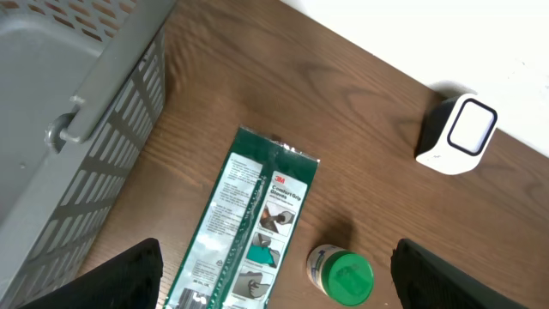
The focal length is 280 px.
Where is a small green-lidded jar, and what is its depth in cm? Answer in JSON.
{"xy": [340, 273], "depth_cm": 35.8}
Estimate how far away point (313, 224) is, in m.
0.444
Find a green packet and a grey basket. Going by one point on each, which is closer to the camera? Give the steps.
Green packet: at (233, 258), depth ≈ 39.1 cm
Grey basket: at (82, 91), depth ≈ 13.6 cm
Comparison: 13.6 < 39.1
Answer: grey basket
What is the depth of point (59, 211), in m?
0.185
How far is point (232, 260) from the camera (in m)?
0.391
